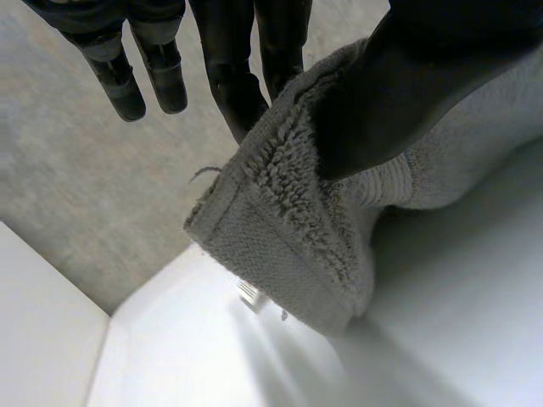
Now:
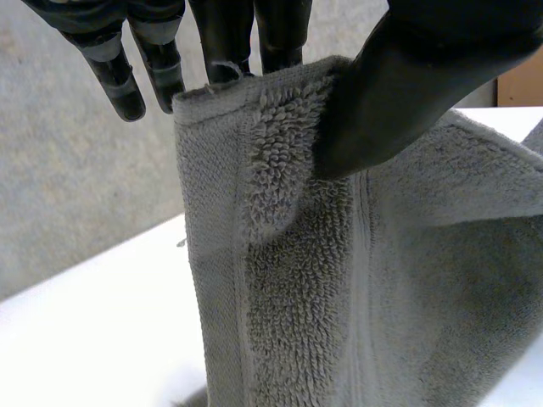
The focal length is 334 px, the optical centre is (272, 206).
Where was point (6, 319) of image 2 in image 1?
[152, 294]
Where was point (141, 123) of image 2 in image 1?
hidden
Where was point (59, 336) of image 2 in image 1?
[197, 296]
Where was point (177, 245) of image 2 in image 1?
hidden
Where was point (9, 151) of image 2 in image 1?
[116, 143]
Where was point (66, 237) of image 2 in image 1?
[182, 215]
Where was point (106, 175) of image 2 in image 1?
[202, 147]
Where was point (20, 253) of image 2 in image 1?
[148, 237]
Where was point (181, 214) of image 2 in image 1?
hidden
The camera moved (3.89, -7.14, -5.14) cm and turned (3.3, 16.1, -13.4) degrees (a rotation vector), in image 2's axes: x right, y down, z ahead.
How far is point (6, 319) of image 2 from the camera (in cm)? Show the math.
Match in image 1: (152, 294)
Lens distortion: small
With the camera's turn undone = (152, 294) rotated by (-3.3, -16.1, 13.4) degrees = (4, 283)
Parallax in y = 283 - 319 = -36 px
Pixels from centre = 283 - 206 = 77 px
Depth = (focal length * move down - pixels from centre * move ahead) / parallax = (334 * (-7.14) - 77 * (-5.14)) / (-36) = (-2384.76 - (-395.78)) / (-36) = -1988.98 / (-36) = 55.2 cm
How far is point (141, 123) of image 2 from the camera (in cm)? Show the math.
Match in image 1: hidden, so can't triangulate
Depth ≈ 67.8 cm
